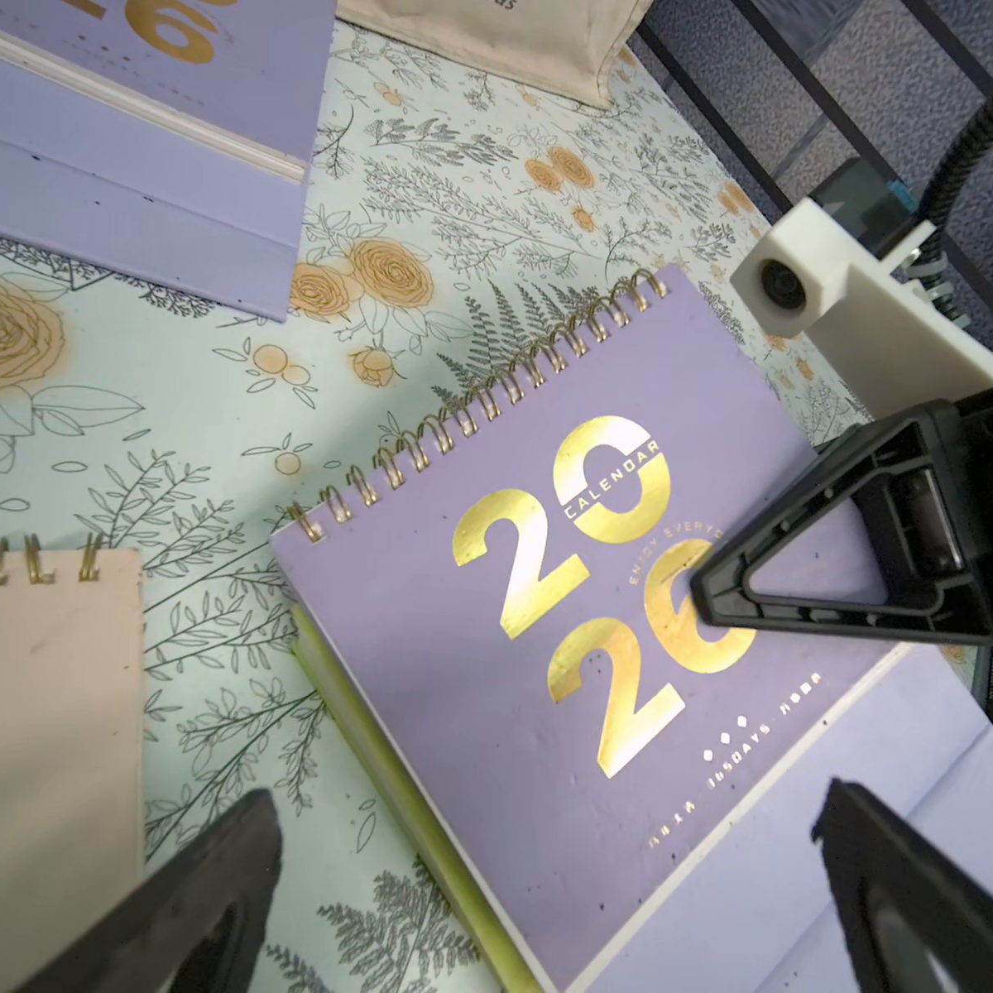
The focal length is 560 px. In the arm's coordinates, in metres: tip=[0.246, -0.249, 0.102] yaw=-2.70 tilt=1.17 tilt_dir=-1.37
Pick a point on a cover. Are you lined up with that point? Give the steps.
Cover: at (591, 726)
Where the gripper would land if lowered straight down: (393, 860)
Gap right in the image ~ 0.037 m
Gap up in the image ~ 0.028 m
Image right, in the arm's axes = (cos(yaw), sin(yaw)) = (cos(-2.70), sin(-2.70)) = (-0.904, -0.427)
Image up, in the arm's axes = (-sin(yaw), cos(yaw)) = (0.427, -0.904)
Move = gap right * image right + gap up * image up = 0.037 * (-0.904, -0.427) + 0.028 * (0.427, -0.904) = (-0.021, -0.041) m
Target = tip + move = (0.246, -0.249) + (-0.021, -0.041) = (0.225, -0.290) m
Distance to move = sqrt((-0.021)**2 + (-0.041)**2) = 0.046 m
Lined up (within 0.02 m)? 0.046 >= 0.02, so no
